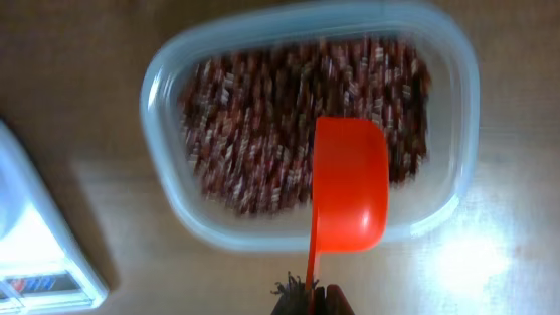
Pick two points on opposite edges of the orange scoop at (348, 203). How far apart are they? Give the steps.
Physical size ≈ 2.7 cm
Endpoints: (313, 201), (387, 206)
Size in the image = √((387 - 313)² + (206 - 201)²) = 74 px
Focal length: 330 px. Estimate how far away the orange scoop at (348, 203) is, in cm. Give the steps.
Depth = focal length × physical size / size in the image = 330 × 2.7 / 74 = 12.0 cm
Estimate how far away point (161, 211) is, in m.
0.268
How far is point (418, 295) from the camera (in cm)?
28.9
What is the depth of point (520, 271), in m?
0.273
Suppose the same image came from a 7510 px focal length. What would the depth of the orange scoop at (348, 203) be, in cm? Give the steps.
Depth = focal length × physical size / size in the image = 7510 × 2.7 / 74 = 274.0 cm
